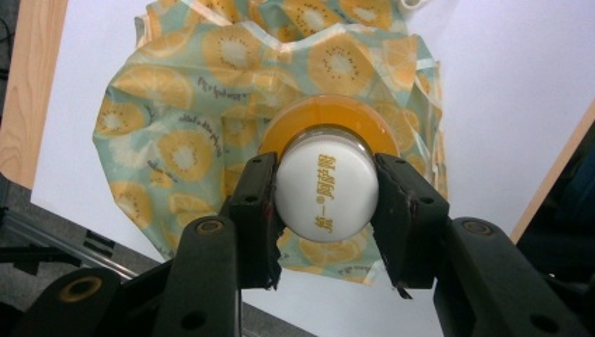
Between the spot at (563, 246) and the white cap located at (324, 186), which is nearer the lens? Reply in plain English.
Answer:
Closer: the white cap located at (324, 186)
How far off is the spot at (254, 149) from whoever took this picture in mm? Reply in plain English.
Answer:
About 279 mm.
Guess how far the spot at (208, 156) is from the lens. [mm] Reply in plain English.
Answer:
The spot at (208, 156) sits about 254 mm away.
